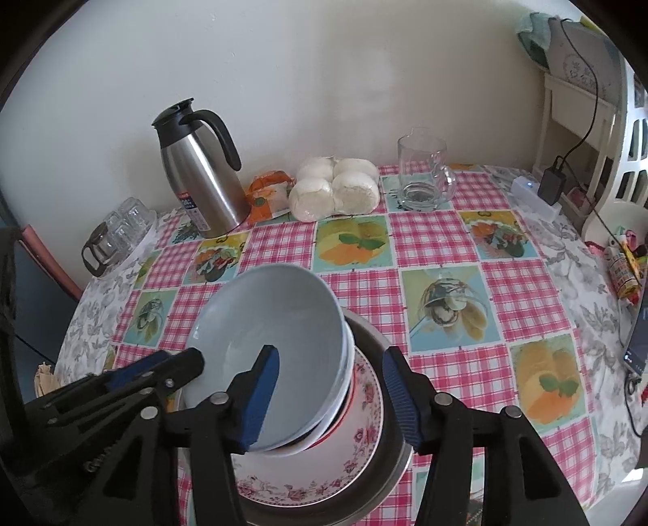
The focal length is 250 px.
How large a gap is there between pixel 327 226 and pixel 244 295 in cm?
26.6

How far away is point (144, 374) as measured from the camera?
3.62 inches

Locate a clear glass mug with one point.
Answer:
(421, 174)

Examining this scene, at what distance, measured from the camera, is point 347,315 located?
0.776 ft

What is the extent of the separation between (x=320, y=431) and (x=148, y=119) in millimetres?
736

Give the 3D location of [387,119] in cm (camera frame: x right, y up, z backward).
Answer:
(13.0, 36.5, -45.0)

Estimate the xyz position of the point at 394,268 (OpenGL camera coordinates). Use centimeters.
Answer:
(9.0, 2.2, -33.0)

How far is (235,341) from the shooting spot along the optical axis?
16.7 cm

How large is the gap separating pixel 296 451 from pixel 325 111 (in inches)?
22.51

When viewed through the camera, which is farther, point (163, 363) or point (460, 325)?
point (460, 325)

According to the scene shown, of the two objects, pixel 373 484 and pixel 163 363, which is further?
pixel 373 484

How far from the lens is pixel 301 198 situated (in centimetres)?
37.8

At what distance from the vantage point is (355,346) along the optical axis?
21.7 cm

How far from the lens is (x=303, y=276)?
147 mm

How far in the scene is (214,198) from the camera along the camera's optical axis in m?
0.41

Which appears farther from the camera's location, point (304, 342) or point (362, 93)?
point (362, 93)

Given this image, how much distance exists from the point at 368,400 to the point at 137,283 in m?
0.53

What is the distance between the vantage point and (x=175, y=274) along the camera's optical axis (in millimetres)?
417
